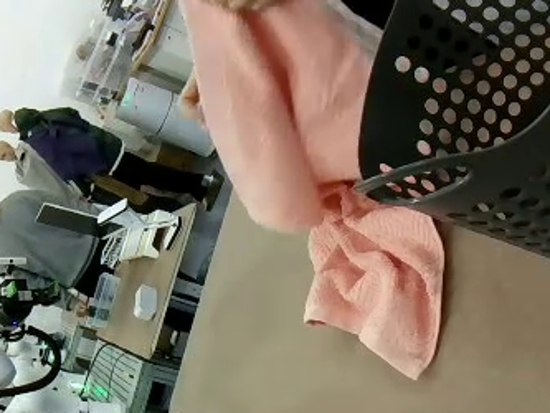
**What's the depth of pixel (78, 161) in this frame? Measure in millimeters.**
3763 millimeters

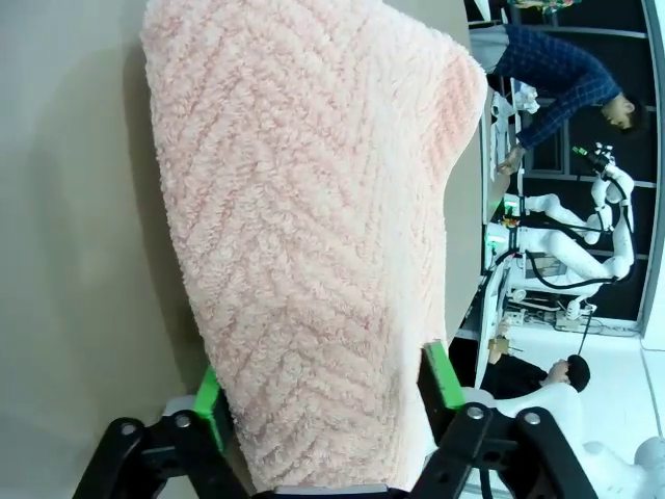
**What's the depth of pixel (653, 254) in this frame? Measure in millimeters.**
3237 millimeters

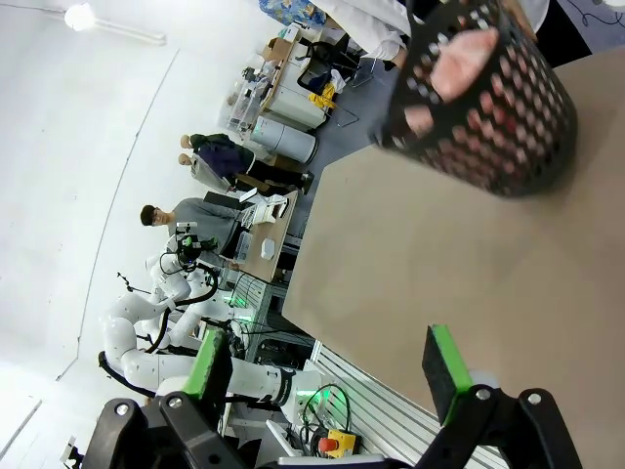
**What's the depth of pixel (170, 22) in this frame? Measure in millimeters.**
3617 millimeters

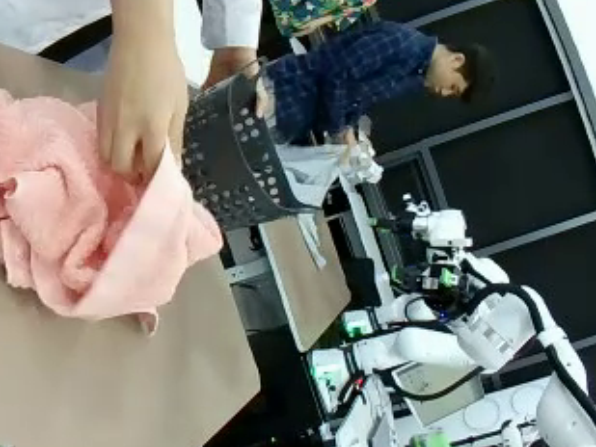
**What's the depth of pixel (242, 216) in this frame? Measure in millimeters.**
1055 millimeters

